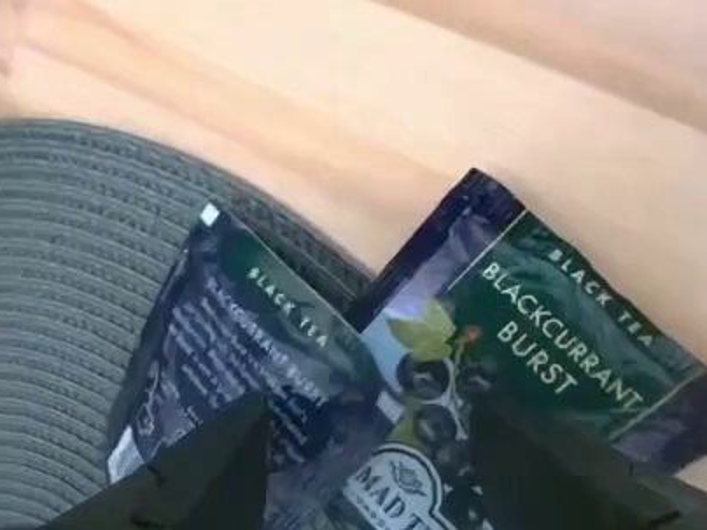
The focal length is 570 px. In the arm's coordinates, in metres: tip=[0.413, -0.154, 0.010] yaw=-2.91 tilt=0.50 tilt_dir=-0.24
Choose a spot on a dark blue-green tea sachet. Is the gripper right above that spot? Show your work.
Dark blue-green tea sachet: pixel (494, 315)
Spot straight below the gripper: (379, 414)
Gap right in the picture ≈ 0.020 m
Gap up in the picture ≈ 0.019 m
Picture right, in the arm's axes = (cos(yaw), sin(yaw)) = (cos(-2.91), sin(-2.91)) = (-0.973, -0.230)
Picture up, in the arm's axes = (-sin(yaw), cos(yaw)) = (0.230, -0.973)
Move = gap right × picture right + gap up × picture up = 0.020 × (-0.973, -0.230) + 0.019 × (0.230, -0.973) = (-0.015, -0.023) m
New position = tip + move = (0.413, -0.154) + (-0.015, -0.023) = (0.398, -0.177) m
Distance to move = √((-0.015)² + (-0.023)²) = 0.027 m
Lined up (within 0.02 m)? 0.027 ≥ 0.02, so no
